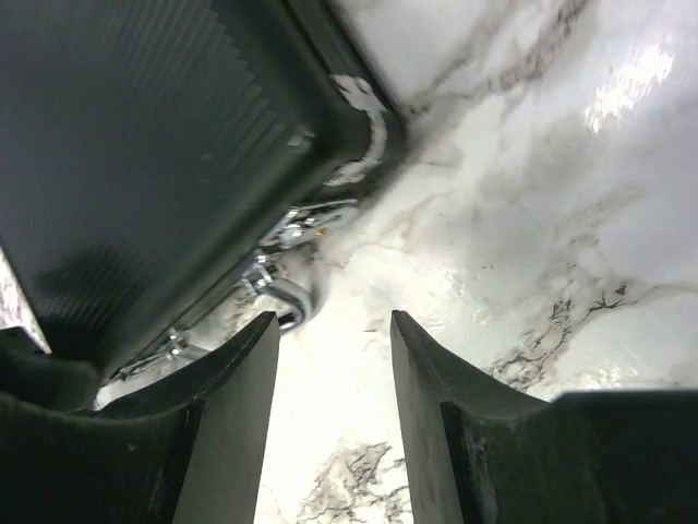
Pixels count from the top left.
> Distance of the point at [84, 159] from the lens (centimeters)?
Estimated at 21.1cm.
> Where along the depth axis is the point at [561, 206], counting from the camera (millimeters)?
Maybe 151mm.
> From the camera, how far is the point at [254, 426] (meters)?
0.113m.
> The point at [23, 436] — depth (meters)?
Its depth is about 0.039m.
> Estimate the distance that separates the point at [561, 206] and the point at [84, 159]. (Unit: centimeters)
About 21.8cm apart.
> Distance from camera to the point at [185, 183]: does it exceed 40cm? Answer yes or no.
No.
